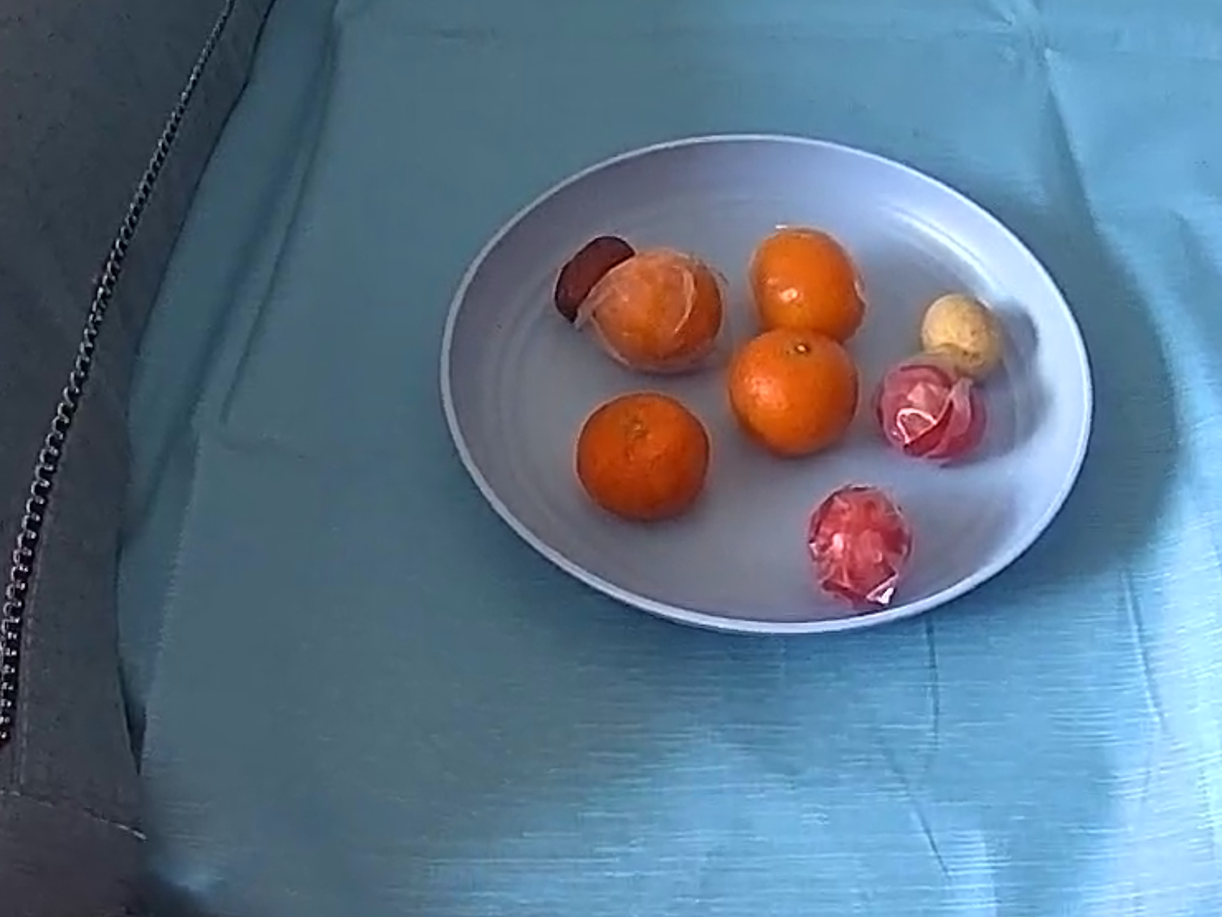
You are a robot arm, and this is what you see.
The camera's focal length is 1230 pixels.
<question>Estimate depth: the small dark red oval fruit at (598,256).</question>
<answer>39.0 cm.</answer>
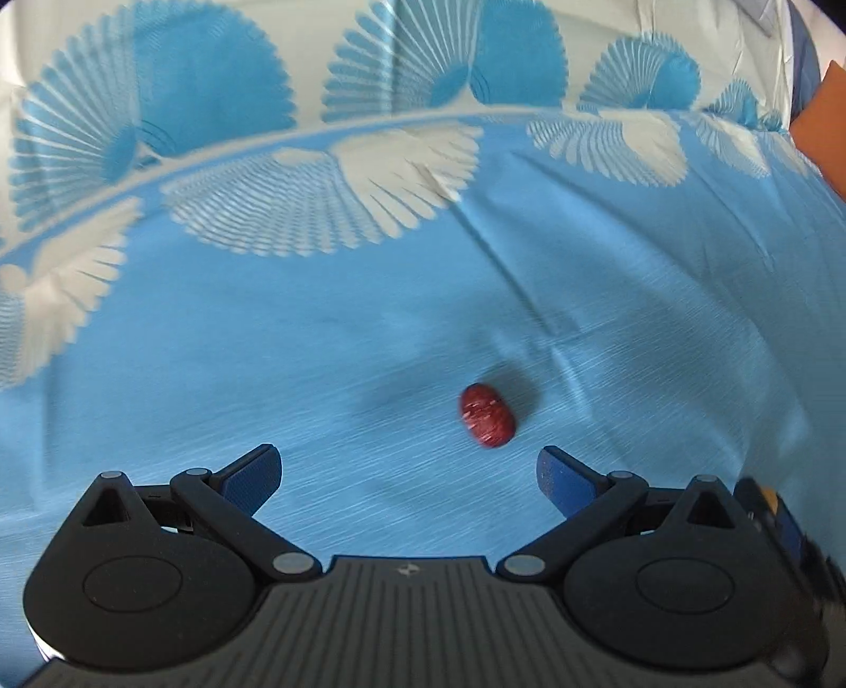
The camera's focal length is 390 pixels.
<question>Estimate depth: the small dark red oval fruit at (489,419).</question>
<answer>17.5 cm.</answer>
